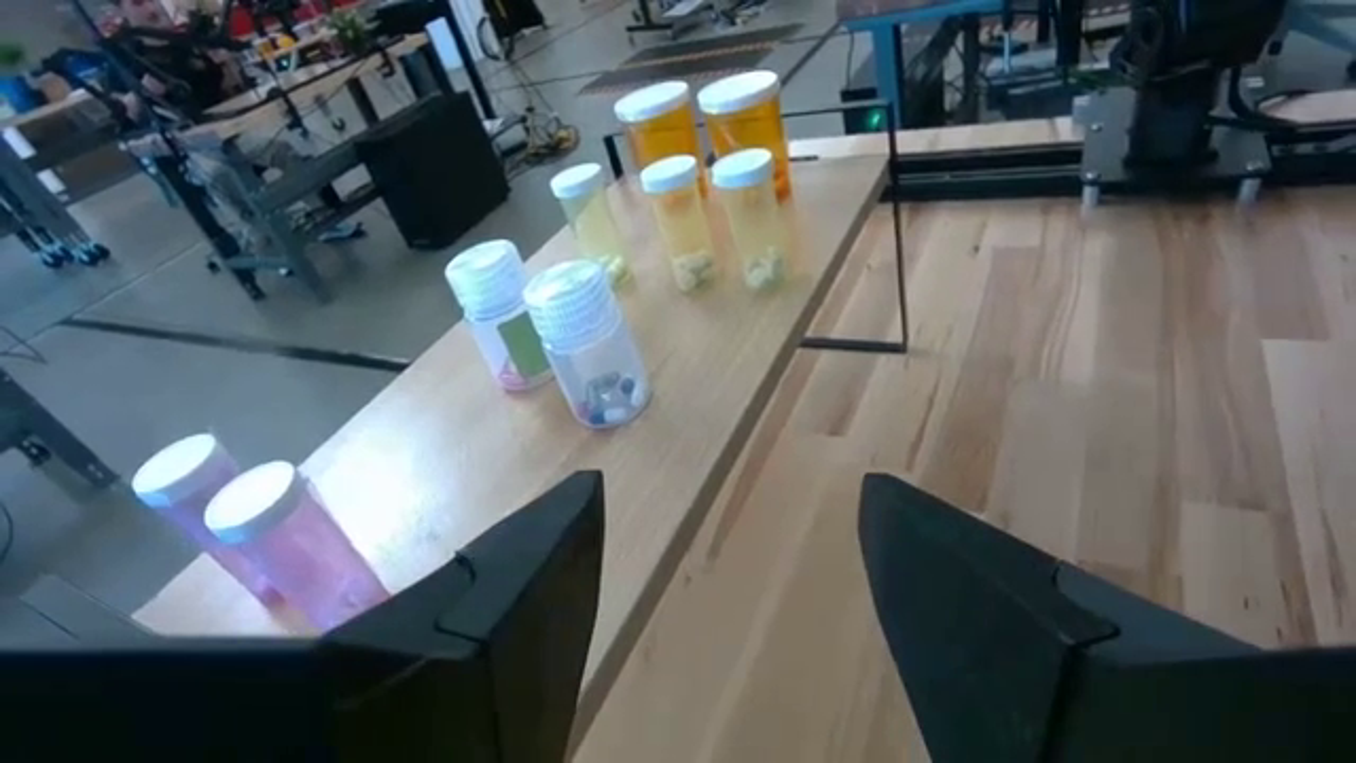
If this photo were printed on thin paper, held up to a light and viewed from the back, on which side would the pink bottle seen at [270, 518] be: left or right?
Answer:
right
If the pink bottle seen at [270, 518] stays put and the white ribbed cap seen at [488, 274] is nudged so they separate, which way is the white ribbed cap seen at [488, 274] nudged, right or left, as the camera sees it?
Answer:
right
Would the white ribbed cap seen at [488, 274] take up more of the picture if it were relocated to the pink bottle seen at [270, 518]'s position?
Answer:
yes
